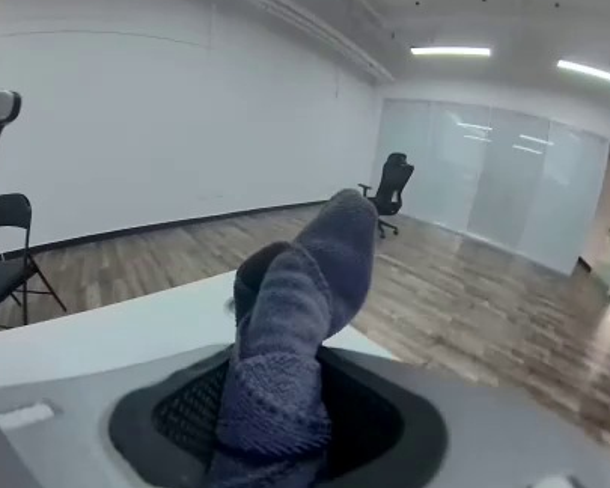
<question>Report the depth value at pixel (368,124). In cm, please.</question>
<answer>Maybe 419.2 cm.</answer>
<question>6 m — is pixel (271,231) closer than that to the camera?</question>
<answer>Yes.</answer>
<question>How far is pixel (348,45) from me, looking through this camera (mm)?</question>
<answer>Roughly 2586 mm.</answer>
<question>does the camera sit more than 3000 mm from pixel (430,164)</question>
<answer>Yes.</answer>
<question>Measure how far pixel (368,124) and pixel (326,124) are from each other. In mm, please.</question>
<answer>approx 1268 mm</answer>
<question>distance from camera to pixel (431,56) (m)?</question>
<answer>About 3.191 m.</answer>
